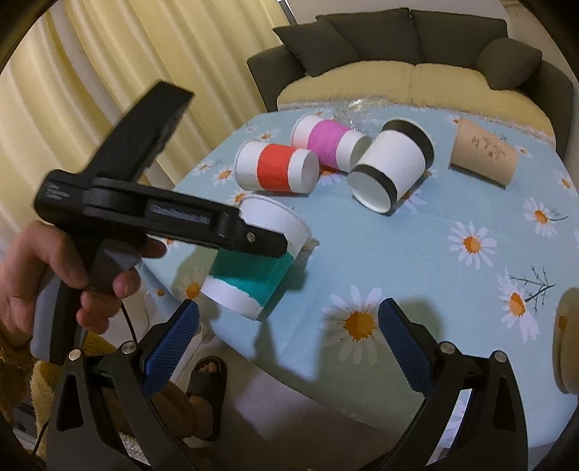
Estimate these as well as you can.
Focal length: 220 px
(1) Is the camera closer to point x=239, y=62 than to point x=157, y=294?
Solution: No
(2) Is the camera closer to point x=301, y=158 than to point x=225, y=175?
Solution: Yes
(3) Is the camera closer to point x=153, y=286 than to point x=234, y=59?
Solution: Yes
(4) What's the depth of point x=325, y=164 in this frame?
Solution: 27.6 cm
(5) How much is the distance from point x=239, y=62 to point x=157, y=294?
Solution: 114.7 cm
